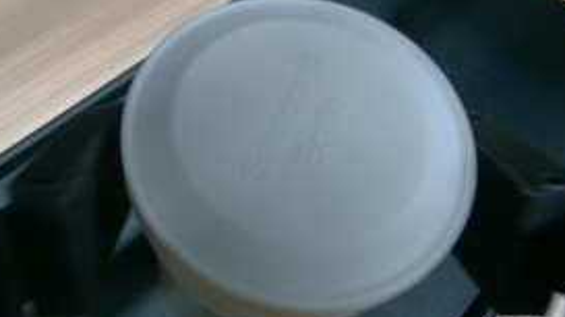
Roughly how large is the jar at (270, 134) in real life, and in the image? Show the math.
Real span ≈ 6.1 cm
Edge pixels: (201, 17), (371, 306)
Apparent span = sqrt((371 - 201)^2 + (306 - 17)^2) = 335 px
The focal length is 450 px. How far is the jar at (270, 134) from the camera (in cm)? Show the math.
Depth = focal length * real span / apparent span = 450 * 6.1 / 335 = 8.2 cm
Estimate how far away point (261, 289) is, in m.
0.066
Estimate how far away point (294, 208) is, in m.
0.072
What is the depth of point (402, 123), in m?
0.082
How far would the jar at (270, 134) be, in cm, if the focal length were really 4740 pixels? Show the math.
Depth = focal length * real span / apparent span = 4740 * 6.1 / 335 = 86.3 cm
